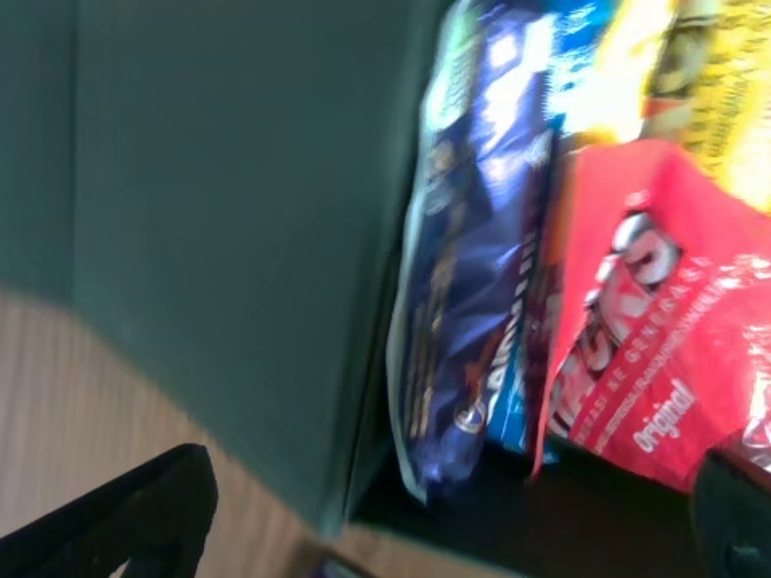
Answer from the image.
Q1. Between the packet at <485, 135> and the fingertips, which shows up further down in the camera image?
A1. The fingertips

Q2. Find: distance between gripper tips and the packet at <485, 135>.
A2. Approximately 7.4 centimeters

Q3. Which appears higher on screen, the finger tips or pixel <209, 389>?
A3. Pixel <209, 389>

